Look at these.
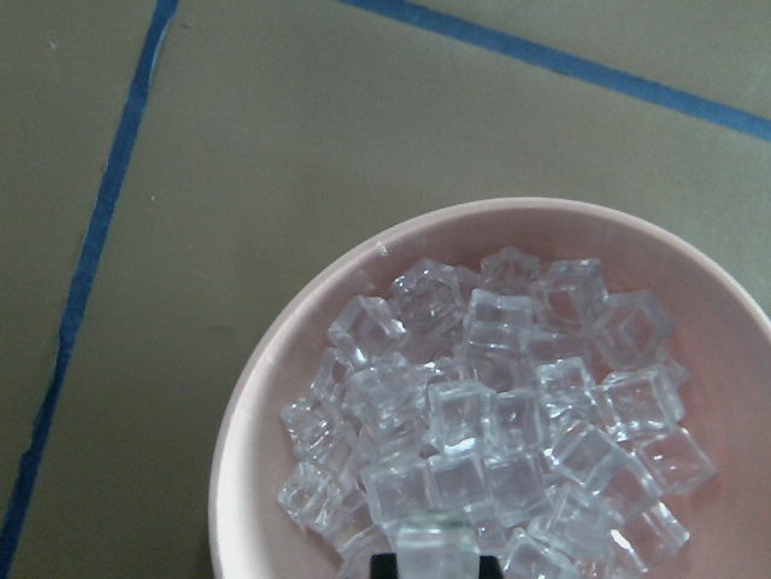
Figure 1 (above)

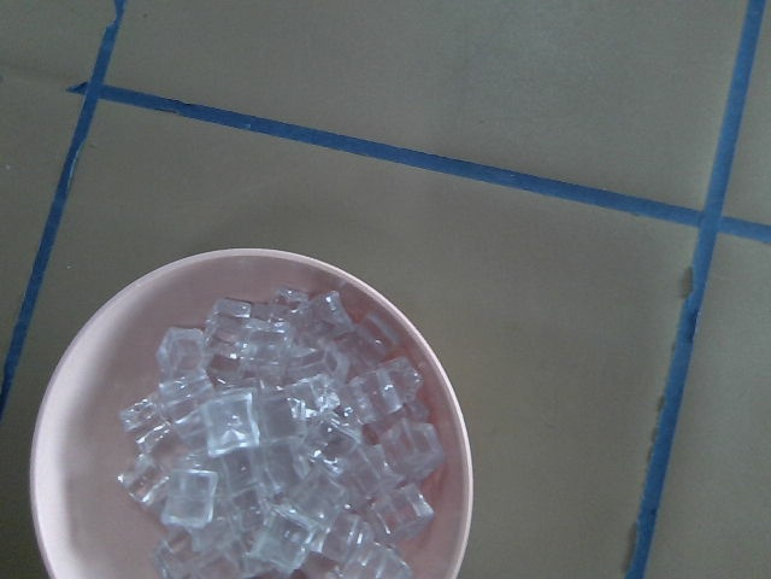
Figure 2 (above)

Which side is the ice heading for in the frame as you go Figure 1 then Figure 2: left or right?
left
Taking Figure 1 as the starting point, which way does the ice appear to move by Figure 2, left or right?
left
